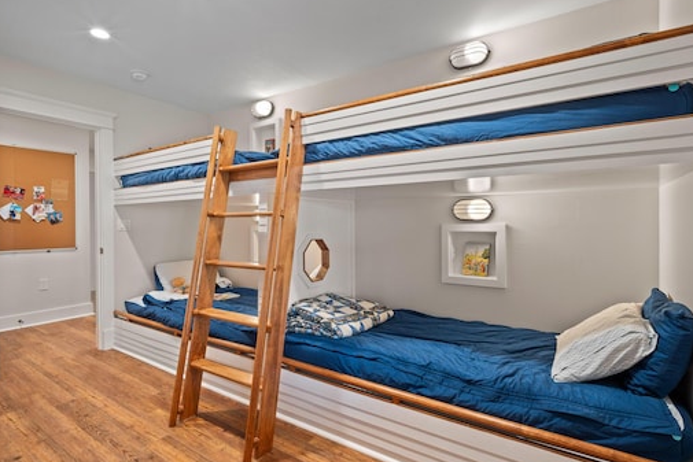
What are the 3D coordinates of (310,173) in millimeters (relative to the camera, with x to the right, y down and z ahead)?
(-201, -321, 2090)

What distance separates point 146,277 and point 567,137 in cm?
387

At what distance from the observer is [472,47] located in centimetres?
266

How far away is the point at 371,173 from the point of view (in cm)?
187

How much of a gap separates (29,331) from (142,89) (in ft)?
9.59

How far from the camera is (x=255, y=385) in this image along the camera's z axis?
6.04ft

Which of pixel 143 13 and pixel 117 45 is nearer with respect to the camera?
pixel 143 13

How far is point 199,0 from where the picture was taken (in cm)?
219

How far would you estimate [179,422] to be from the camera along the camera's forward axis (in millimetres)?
2172

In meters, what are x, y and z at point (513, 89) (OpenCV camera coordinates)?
(0.66, -0.56, 1.49)

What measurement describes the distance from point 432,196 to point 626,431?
1925 mm

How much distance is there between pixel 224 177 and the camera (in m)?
2.35

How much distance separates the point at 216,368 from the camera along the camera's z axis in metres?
2.07

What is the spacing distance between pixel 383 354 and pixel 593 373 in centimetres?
91

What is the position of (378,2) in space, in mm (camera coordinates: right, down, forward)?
(185, -1362, 2234)

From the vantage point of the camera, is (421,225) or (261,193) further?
(421,225)

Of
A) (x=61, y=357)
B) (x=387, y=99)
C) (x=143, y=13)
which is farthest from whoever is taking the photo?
(x=61, y=357)

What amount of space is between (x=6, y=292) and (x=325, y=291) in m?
3.82

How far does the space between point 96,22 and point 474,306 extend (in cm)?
321

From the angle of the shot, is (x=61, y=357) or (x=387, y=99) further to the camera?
(x=61, y=357)

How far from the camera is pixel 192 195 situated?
2756mm

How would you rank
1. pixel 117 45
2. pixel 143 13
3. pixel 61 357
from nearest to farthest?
pixel 143 13 < pixel 117 45 < pixel 61 357

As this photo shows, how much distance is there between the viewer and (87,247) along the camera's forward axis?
4.80 m
